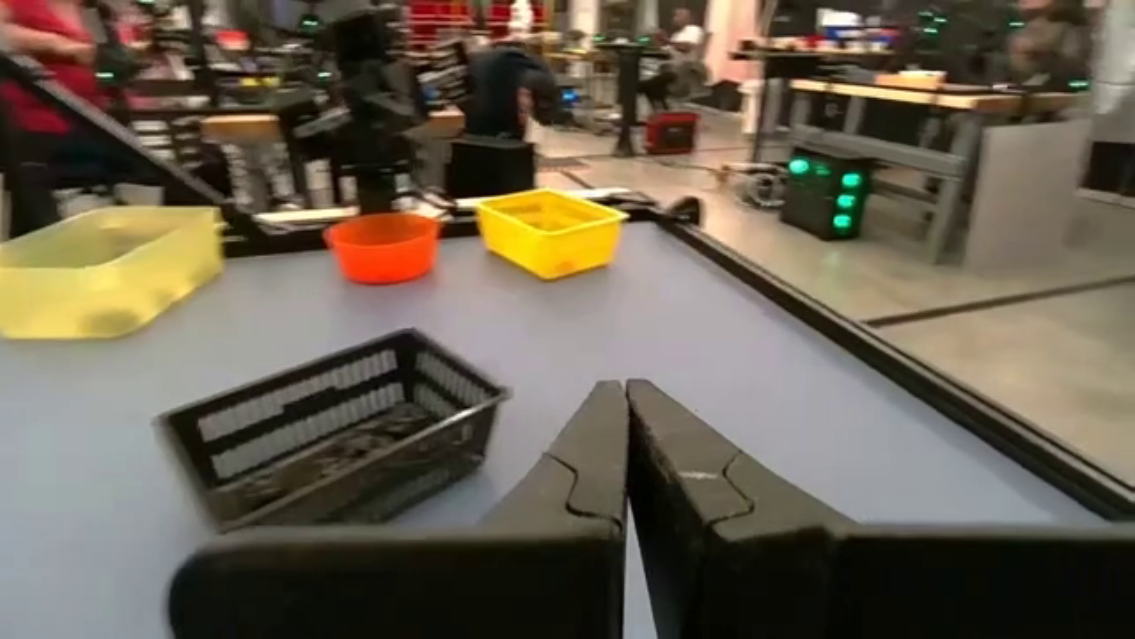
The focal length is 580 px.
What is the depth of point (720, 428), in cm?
38.6
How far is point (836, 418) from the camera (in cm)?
39.9
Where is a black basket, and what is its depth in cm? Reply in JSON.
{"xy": [328, 444], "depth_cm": 35.9}
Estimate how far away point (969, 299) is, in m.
2.739
